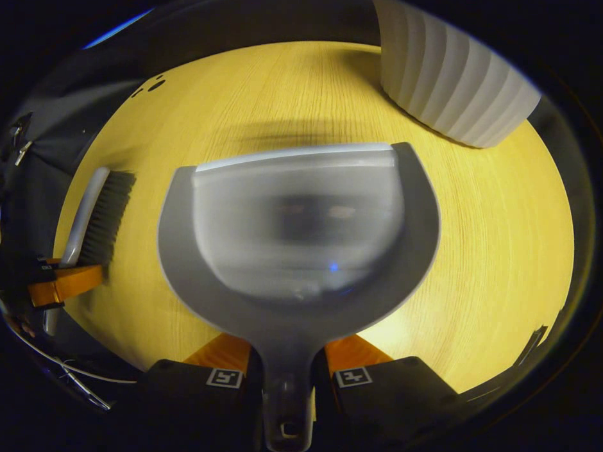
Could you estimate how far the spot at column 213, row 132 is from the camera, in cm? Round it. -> Around 20 centimeters.
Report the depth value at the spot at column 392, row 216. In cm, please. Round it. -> Approximately 15 centimeters.
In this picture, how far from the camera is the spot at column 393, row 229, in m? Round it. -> The spot at column 393, row 229 sits about 0.14 meters away.
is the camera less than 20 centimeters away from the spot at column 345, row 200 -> yep
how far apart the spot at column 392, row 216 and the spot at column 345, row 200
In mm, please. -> Estimated: 40 millimeters.
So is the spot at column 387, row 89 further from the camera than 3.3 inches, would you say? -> yep
